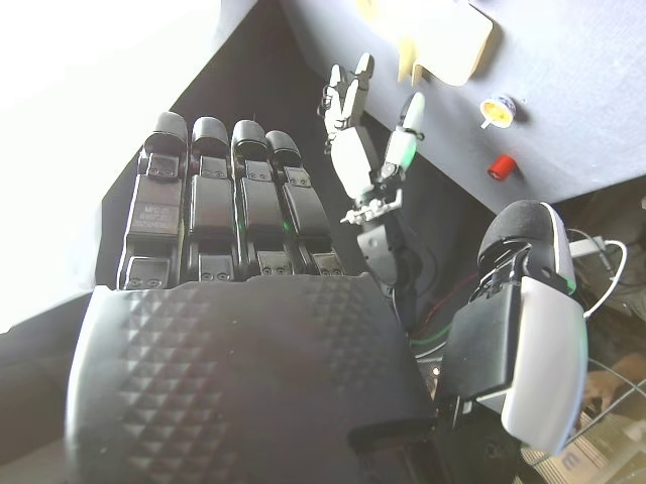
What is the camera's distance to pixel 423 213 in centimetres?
83.4
